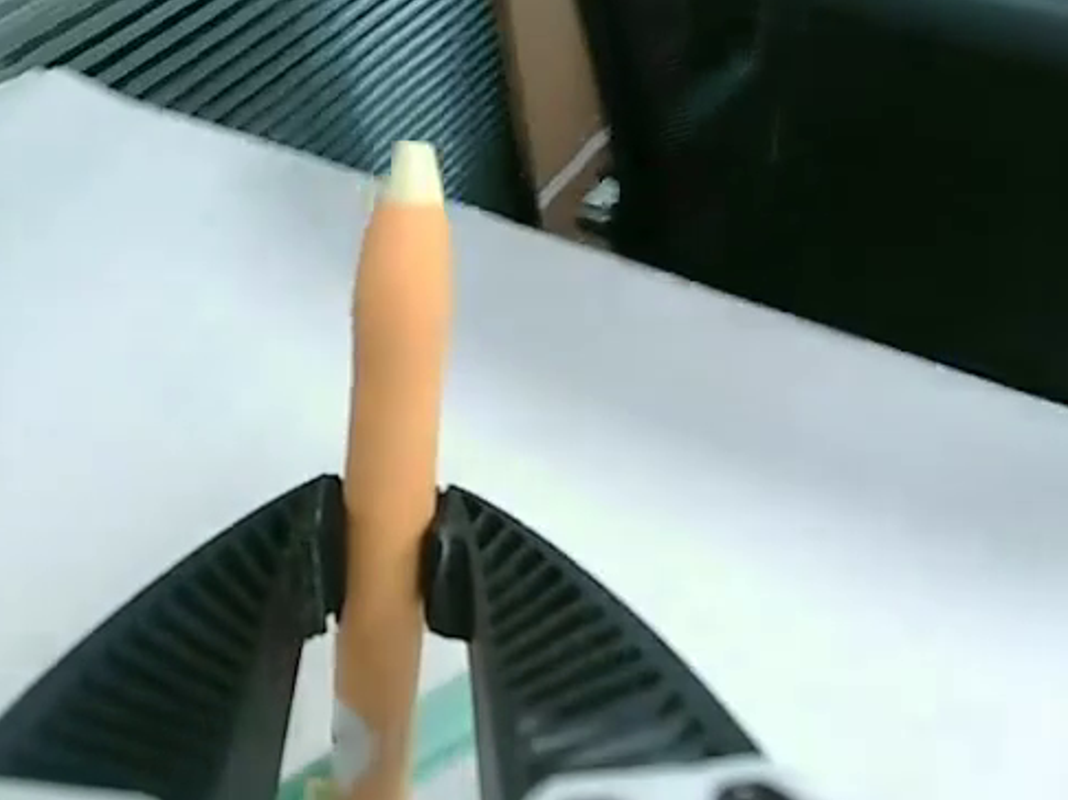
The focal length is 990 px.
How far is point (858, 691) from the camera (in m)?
0.349
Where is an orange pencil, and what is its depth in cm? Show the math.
Pixel: (392, 631)
Opposite edges: (348, 509), (431, 513)
Apparent size = sqrt((431 - 348)^2 + (513 - 509)^2) = 83 px
Real size: about 1.1 cm
Depth = focal length * real size / apparent size = 990 * 1.1 / 83 = 13.1 cm
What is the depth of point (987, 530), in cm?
38.6
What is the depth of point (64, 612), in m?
0.393
